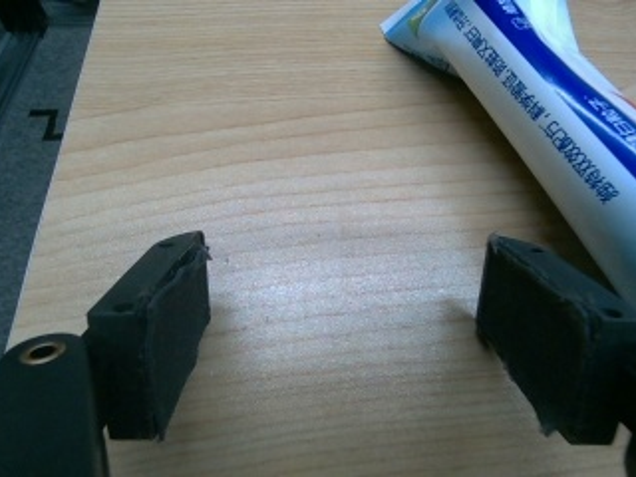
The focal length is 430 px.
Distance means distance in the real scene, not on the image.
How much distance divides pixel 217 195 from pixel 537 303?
85 mm

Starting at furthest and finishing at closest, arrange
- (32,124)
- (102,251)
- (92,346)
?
(32,124)
(102,251)
(92,346)

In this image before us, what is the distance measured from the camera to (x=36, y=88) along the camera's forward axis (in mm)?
1011

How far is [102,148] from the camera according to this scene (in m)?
0.129

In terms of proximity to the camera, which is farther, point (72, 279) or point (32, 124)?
point (32, 124)

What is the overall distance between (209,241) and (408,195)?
5.7cm

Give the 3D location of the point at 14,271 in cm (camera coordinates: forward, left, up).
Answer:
(76.5, 55.4, -6.0)

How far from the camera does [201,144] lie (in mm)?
131

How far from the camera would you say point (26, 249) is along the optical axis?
2.590 feet

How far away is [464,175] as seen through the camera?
129mm

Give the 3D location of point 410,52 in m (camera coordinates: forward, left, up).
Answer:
(0.153, -0.033, 0.066)

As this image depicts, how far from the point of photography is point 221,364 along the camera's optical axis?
0.324ft

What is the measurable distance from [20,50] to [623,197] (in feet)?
4.480

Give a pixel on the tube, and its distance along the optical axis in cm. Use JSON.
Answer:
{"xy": [579, 128], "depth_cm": 9.6}

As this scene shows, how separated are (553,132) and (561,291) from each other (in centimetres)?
4.7

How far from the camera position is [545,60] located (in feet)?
0.344

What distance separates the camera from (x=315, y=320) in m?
0.105

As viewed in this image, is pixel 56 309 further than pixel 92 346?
Yes
